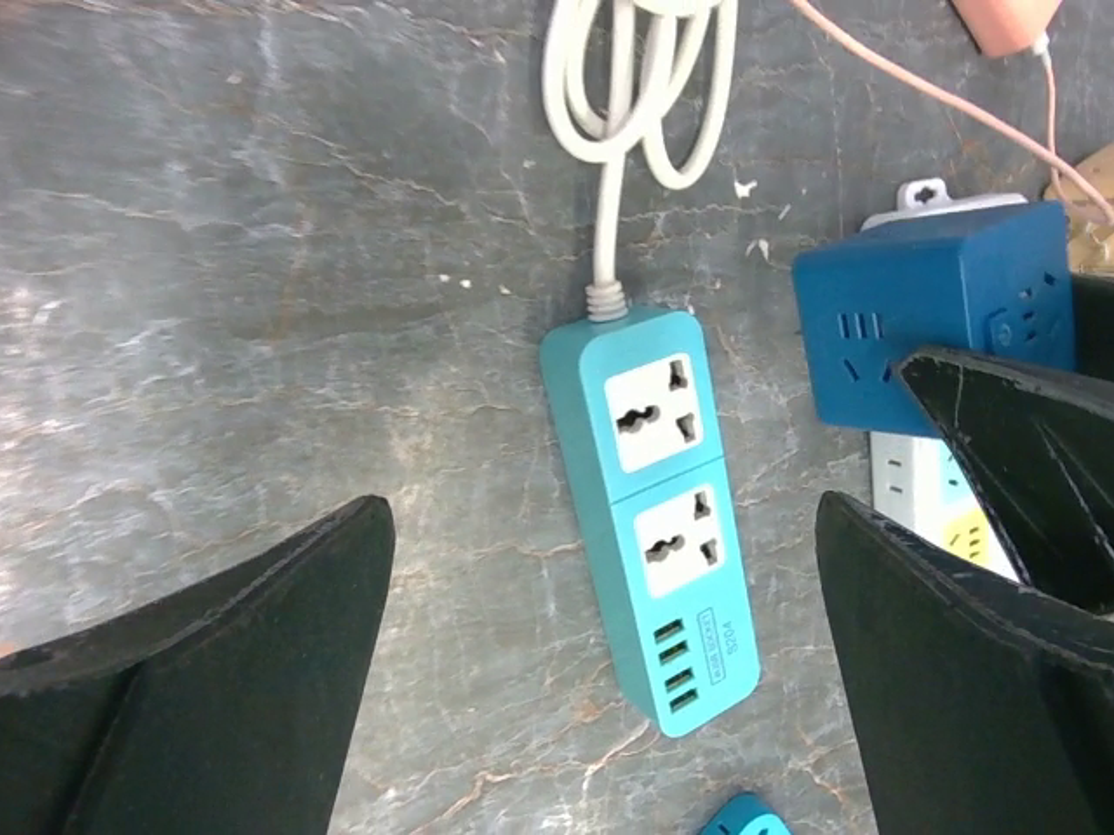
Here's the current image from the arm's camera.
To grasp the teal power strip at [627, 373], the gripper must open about 2 in.
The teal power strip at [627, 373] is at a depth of 10 in.
